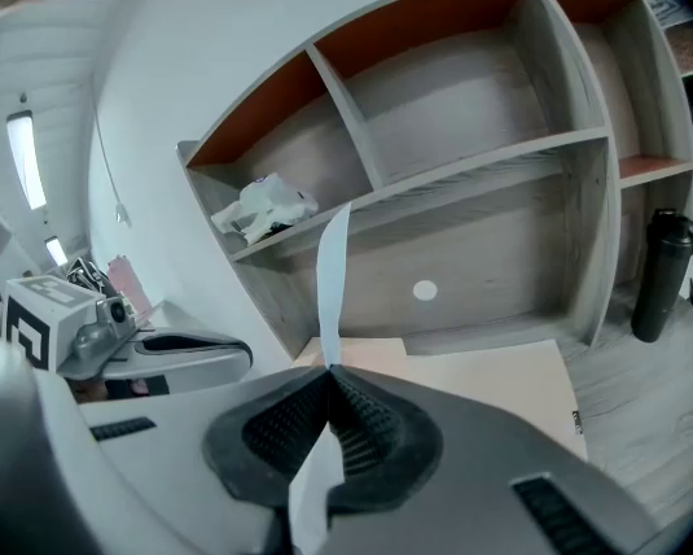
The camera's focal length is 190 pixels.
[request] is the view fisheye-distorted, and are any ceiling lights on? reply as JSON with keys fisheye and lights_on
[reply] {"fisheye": true, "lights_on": true}
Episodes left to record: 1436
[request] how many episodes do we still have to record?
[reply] There are 1436 episodes left to record.
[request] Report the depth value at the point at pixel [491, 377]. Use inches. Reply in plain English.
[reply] It's about 11.0 inches away.
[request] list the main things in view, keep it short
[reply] gripper, shelving unit, plastic bag, black bottle, ceiling lights
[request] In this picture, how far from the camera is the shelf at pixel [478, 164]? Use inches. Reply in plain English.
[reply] That's 6.5 inches.
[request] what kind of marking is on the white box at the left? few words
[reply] black square fiducial-style pattern
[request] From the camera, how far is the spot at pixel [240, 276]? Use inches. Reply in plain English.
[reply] I'd estimate 14.4 inches.
